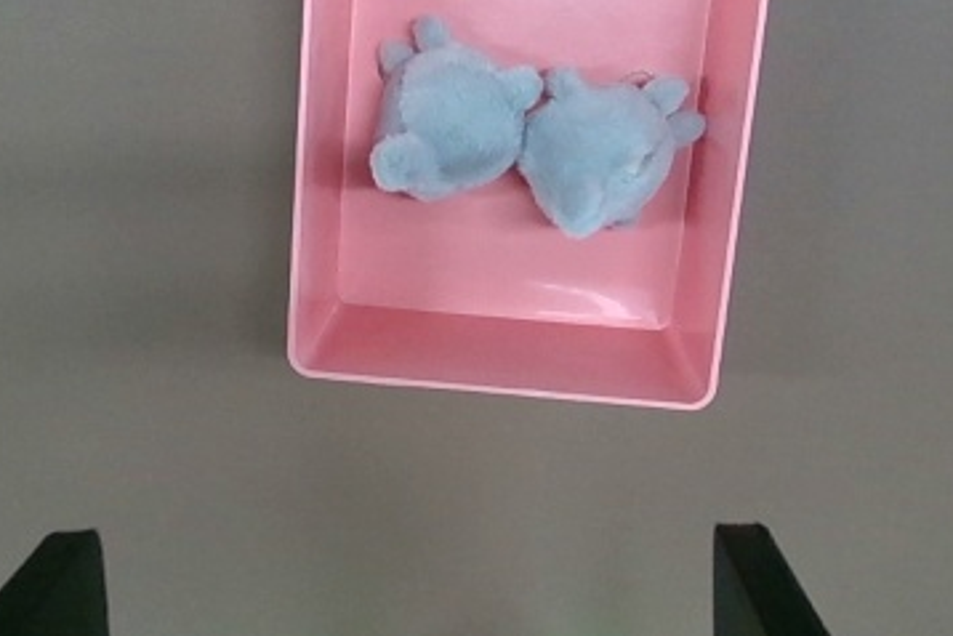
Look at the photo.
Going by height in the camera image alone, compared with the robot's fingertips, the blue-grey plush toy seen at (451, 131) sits higher.
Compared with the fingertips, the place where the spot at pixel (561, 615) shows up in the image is lower.
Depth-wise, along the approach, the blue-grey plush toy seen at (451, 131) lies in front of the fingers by 0.43 m.
